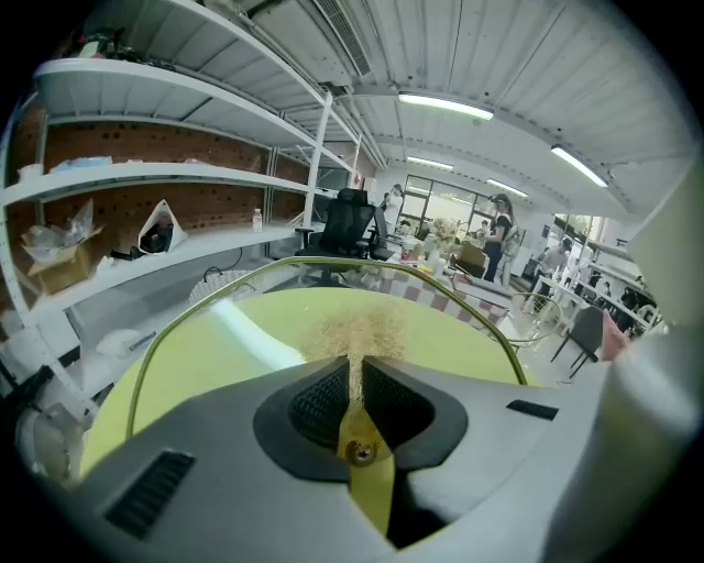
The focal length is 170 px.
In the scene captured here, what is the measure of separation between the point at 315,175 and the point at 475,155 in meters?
4.082

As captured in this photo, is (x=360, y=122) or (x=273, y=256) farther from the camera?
(x=360, y=122)

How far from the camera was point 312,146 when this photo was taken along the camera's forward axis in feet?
4.247

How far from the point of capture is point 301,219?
5.318 ft

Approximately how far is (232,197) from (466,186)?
5852mm

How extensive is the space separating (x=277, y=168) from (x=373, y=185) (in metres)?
3.683

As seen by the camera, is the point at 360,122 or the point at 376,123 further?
the point at 376,123

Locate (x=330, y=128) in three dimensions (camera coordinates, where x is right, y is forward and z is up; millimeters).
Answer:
(-272, 1641, 1811)

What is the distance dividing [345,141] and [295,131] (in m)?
1.396

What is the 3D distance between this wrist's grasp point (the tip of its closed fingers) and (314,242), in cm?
193.6

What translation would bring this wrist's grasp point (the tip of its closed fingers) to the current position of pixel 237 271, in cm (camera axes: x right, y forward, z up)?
(-76.9, 85.6, 7.7)

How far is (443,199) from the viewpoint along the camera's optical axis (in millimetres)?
4519

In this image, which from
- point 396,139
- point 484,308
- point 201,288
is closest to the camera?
point 484,308

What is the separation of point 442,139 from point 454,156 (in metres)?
0.574

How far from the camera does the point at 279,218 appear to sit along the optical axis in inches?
80.00

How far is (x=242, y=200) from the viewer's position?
4.746ft

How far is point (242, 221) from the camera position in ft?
5.053

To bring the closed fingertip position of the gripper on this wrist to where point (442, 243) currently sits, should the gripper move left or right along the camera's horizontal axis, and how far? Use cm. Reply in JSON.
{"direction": "right", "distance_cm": 48.4}

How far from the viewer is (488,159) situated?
281.3 centimetres

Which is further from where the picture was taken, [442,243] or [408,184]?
[408,184]

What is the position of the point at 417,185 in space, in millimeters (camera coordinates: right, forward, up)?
(2049, 4689, 2835)

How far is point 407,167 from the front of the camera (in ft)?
15.152

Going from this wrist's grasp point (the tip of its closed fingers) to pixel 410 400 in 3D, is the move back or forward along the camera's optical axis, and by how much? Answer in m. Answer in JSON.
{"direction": "back", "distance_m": 0.053}

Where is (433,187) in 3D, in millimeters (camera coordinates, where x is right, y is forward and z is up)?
(2524, 4511, 2716)

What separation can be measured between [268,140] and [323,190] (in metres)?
0.767

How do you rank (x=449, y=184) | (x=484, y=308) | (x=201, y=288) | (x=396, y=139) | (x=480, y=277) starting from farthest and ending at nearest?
(x=449, y=184) → (x=396, y=139) → (x=480, y=277) → (x=201, y=288) → (x=484, y=308)

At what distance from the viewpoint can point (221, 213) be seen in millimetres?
1283
